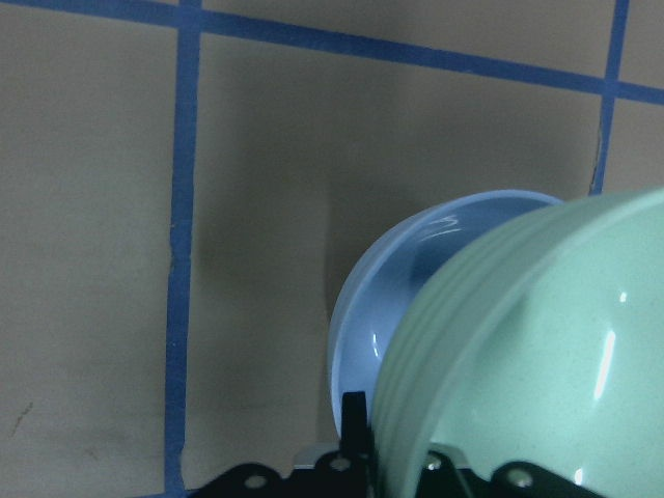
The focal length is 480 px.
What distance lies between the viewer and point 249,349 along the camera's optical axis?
0.822 ft

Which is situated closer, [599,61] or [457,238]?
[457,238]

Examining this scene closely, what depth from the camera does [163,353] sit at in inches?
9.42

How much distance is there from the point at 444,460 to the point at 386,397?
0.077 feet

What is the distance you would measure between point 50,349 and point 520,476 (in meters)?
0.21

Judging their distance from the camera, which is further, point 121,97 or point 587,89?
point 587,89

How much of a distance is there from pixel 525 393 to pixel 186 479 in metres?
0.18

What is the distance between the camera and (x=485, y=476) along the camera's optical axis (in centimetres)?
16.6

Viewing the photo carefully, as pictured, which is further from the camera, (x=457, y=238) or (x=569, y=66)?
(x=569, y=66)

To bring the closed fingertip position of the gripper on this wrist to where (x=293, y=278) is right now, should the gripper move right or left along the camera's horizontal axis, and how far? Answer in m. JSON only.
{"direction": "left", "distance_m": 0.034}

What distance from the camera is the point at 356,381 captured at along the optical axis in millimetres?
241

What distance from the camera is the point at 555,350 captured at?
162 millimetres

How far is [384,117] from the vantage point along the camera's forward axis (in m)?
0.25

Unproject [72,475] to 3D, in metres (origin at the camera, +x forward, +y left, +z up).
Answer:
(0.237, 0.130, -0.111)

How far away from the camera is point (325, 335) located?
0.855 ft

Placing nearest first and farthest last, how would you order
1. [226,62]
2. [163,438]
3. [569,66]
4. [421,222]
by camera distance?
[421,222]
[226,62]
[163,438]
[569,66]

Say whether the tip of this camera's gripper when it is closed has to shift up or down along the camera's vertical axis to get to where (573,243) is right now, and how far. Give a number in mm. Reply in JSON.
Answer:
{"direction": "up", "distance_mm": 59}

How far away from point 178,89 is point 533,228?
17.0 centimetres

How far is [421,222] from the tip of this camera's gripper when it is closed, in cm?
8.1

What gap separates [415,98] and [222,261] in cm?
13.2

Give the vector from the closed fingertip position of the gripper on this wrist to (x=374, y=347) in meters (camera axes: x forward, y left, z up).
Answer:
(0.090, -0.008, 0.007)

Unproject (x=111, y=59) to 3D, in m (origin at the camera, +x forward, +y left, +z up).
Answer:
(0.213, 0.099, 0.085)

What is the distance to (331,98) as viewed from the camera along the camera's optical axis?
0.24 meters

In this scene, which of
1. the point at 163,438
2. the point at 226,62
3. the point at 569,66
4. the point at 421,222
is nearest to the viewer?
the point at 421,222

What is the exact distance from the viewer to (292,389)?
0.26 meters

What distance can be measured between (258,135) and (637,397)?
0.19 metres

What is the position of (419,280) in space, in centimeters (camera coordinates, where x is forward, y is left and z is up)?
(25.5, -4.5, -1.6)
